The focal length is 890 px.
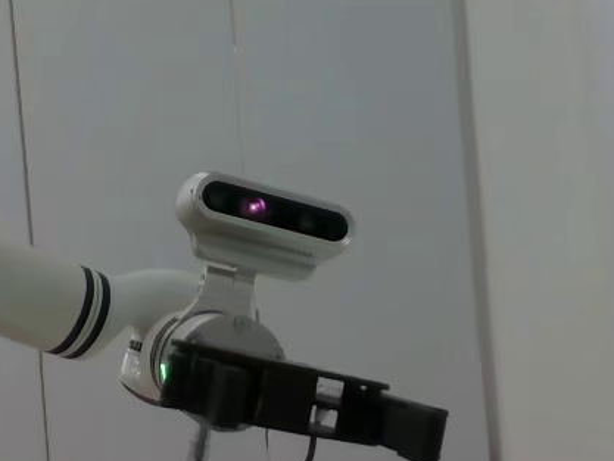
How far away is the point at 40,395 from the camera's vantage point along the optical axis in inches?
49.88

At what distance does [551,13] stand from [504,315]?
0.43 meters

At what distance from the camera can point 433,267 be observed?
1327mm

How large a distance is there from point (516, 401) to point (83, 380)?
2.017 ft

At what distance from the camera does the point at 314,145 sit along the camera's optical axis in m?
1.31

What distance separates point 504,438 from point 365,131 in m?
0.49

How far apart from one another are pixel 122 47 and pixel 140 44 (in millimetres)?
26

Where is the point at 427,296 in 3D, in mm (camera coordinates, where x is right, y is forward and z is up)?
(178, 1326, -98)

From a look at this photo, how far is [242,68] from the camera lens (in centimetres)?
130.3

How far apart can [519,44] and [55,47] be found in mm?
639

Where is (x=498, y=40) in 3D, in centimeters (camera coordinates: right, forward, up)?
(25.0, 119.9, 24.9)

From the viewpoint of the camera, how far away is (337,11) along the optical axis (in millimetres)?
1313

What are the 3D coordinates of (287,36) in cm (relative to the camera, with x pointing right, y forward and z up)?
(-2.8, 130.8, 28.3)

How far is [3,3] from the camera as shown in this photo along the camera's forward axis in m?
1.26

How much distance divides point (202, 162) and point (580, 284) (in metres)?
0.56

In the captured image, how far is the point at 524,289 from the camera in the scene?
1.20m

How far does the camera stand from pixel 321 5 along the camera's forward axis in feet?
4.30

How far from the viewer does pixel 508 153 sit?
1198 mm
